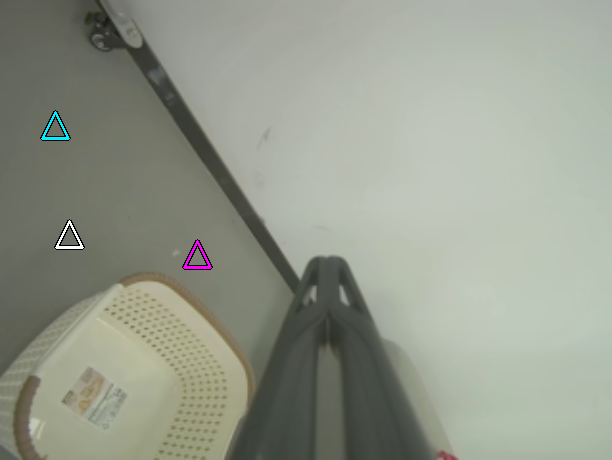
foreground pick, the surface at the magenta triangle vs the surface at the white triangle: the surface at the white triangle
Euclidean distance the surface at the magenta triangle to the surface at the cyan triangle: 33.8 cm
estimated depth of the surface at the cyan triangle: 50.7 cm
